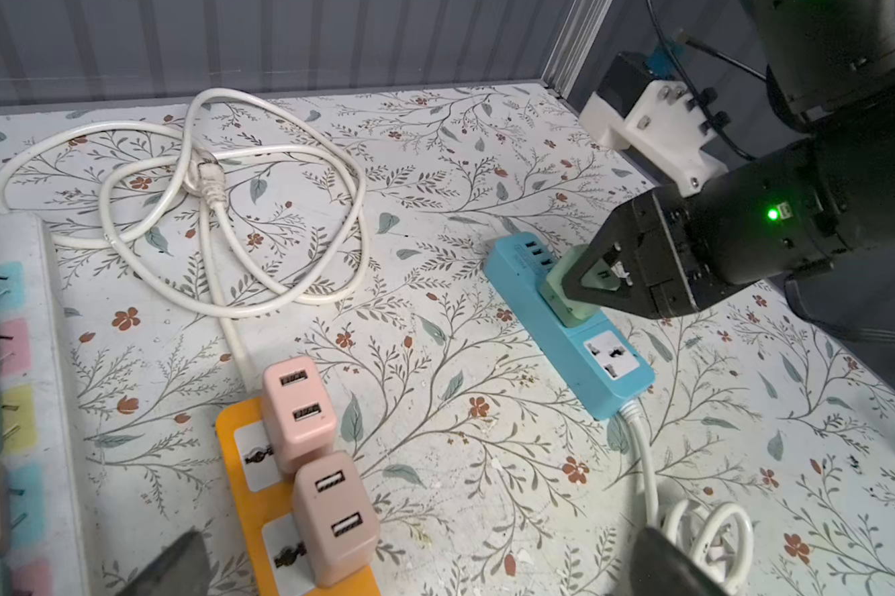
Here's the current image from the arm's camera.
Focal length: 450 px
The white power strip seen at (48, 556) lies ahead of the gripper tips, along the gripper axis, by 6.2 centimetres.
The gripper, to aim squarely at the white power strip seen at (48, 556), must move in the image down.
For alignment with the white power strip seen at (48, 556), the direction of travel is left.
